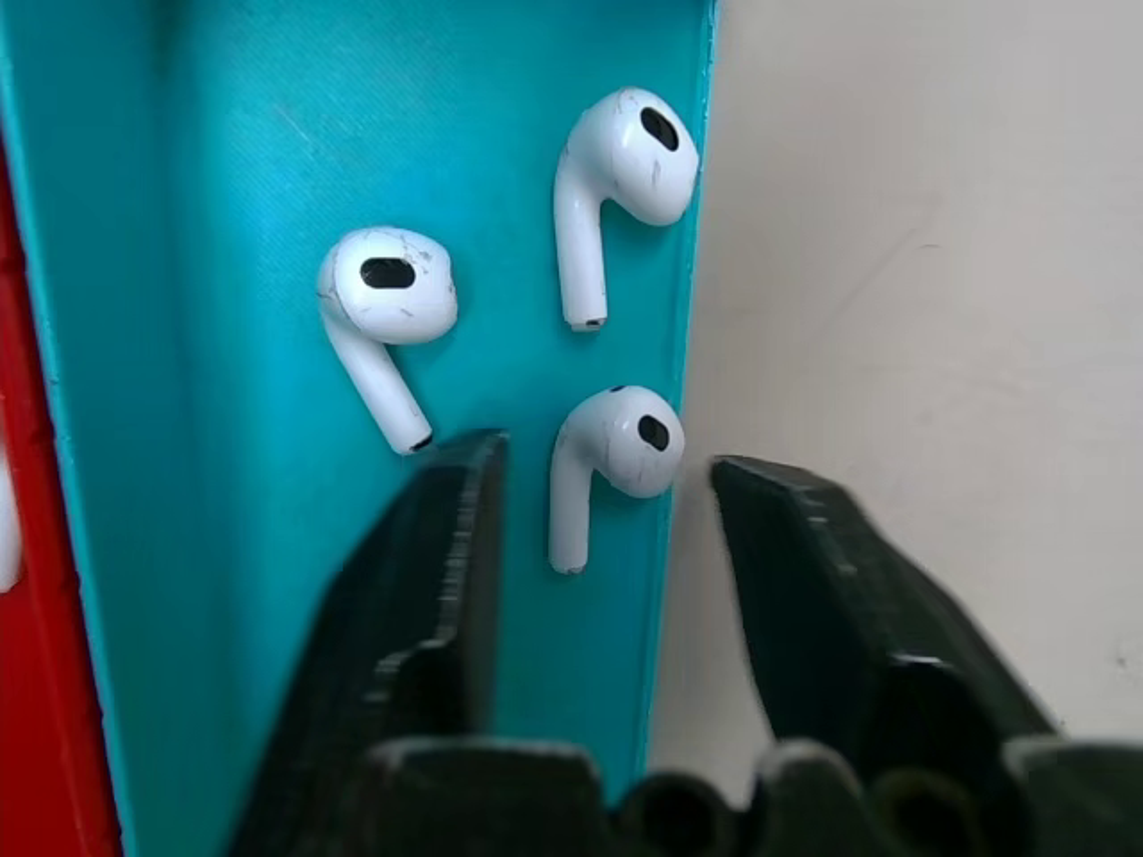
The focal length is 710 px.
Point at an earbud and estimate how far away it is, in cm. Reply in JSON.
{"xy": [386, 290], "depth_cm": 8.7}
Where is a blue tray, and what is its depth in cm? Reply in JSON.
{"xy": [200, 143], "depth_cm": 8.9}
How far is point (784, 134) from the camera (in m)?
0.101
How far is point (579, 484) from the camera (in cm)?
10.3
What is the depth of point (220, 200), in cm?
9.1
